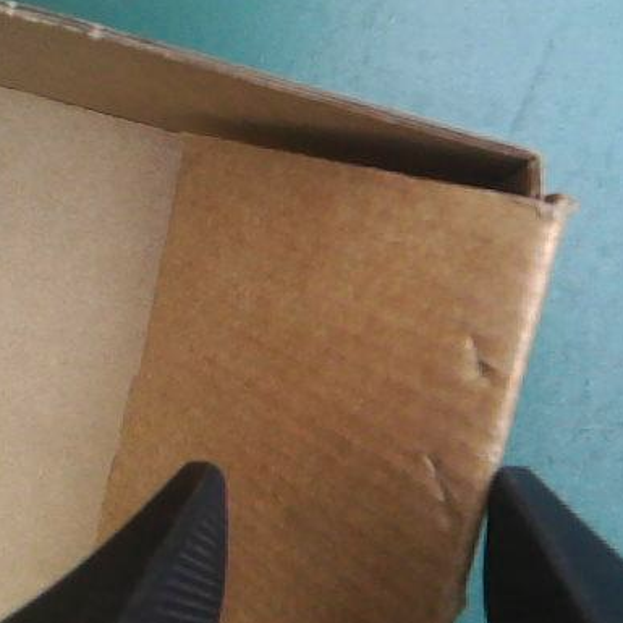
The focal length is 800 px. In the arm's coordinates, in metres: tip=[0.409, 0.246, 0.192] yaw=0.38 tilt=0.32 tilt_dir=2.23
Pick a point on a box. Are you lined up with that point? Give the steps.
Box: pixel (127, 259)
Going straight down, the gripper lands at: (360, 501)
Offset right in the picture ~ -0.072 m
Offset up in the picture ~ 0.040 m
Picture right, in the arm's axes = (cos(yaw), sin(yaw)) = (cos(0.38), sin(0.38)) = (0.929, 0.371)
Picture up, in the arm's axes = (-sin(yaw), cos(yaw)) = (-0.371, 0.929)
Move = offset right * picture right + offset up * picture up = -0.072 * (0.929, 0.371) + 0.040 * (-0.371, 0.929) = (-0.082, 0.010) m
New position = tip + move = (0.409, 0.246) + (-0.082, 0.010) = (0.327, 0.256) m
Length of the move = sqrt((-0.082)**2 + 0.010**2) = 0.083 m
Lined up (within 0.02 m)? 0.083 >= 0.02, so no
